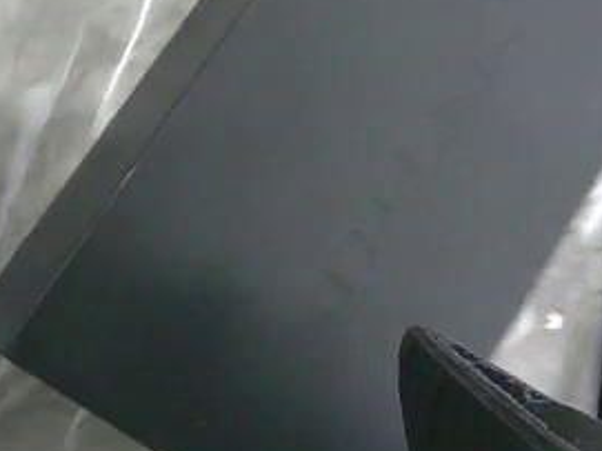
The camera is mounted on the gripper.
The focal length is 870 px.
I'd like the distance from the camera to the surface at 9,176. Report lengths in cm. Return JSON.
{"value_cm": 16.2}

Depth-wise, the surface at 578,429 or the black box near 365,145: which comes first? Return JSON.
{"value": "surface at 578,429"}

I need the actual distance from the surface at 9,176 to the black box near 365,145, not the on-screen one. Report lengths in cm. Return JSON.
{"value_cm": 7.0}

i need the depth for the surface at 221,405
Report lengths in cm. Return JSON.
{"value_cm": 16.5}

